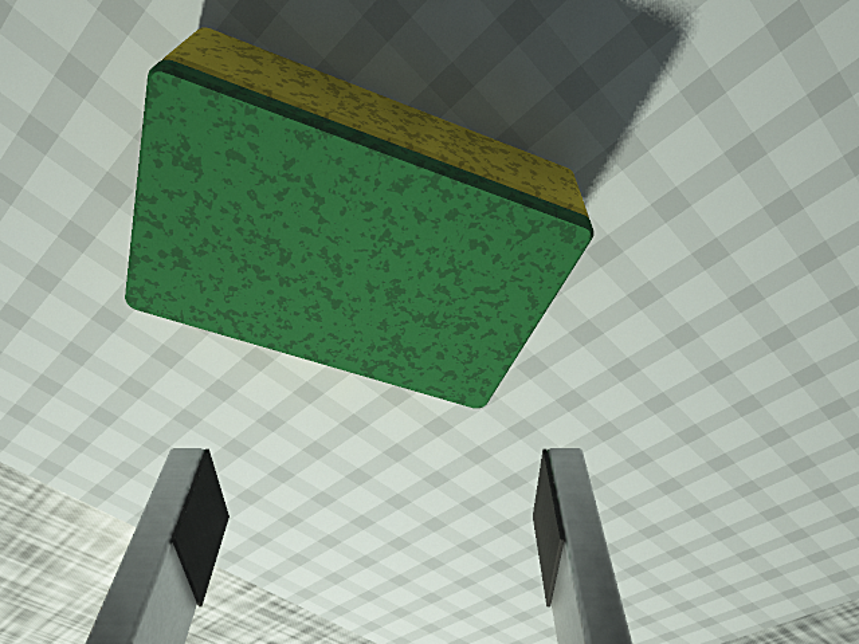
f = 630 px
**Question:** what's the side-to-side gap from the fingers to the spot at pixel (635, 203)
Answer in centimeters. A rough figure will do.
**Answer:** 7 cm right

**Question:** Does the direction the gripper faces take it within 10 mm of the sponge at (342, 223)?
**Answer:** nope

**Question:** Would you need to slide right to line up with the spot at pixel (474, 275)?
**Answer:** yep

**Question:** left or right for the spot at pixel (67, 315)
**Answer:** left

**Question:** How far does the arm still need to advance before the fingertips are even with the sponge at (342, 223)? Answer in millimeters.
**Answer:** 57 mm

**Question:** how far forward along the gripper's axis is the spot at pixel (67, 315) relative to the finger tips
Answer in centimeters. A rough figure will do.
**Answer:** 9 cm

